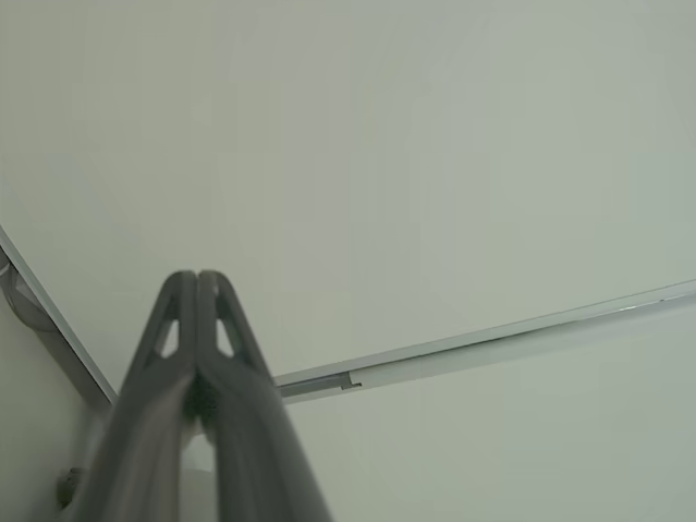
Prompt: Checking: how far is the point at x=671, y=126 from the point at x=357, y=484 (cm)?
Response: 80.5 centimeters.

Prompt: What is the depth value of the point at x=353, y=114 (cm)?
Response: 68.5 centimeters.

Prompt: I want to know how far the point at x=454, y=126 is from the camera. (Unit: cm)
Response: 71.8 centimeters.

